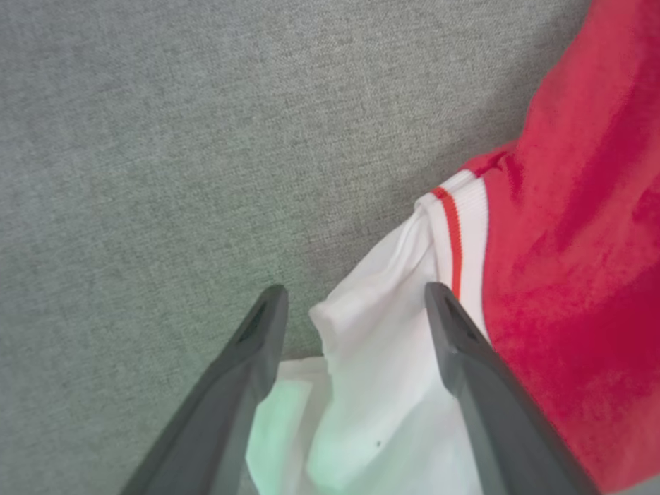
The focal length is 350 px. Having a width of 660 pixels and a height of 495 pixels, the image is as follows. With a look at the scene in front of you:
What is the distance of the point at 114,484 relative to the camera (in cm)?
13.2

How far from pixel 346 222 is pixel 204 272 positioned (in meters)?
0.053

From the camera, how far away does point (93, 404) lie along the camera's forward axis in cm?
12.9

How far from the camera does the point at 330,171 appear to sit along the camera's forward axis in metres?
0.125

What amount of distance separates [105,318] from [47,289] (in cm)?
2.3

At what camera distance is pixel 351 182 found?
4.93 inches

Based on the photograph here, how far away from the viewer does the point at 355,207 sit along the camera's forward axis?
0.126 meters

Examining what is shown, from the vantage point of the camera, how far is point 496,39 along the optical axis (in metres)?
0.121

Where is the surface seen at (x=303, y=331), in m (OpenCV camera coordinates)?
(-0.009, 0.030, 0.128)

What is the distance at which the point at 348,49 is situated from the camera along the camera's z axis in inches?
4.84

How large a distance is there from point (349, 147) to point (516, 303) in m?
0.083

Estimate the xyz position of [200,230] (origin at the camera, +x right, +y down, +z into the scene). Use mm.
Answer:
(-45, -6, 126)

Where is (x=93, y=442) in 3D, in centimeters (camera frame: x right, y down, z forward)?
(-8.5, 7.0, 13.0)

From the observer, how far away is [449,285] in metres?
0.112

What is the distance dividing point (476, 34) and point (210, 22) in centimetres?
9.8

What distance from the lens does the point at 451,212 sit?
0.109 m

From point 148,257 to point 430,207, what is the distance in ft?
0.323
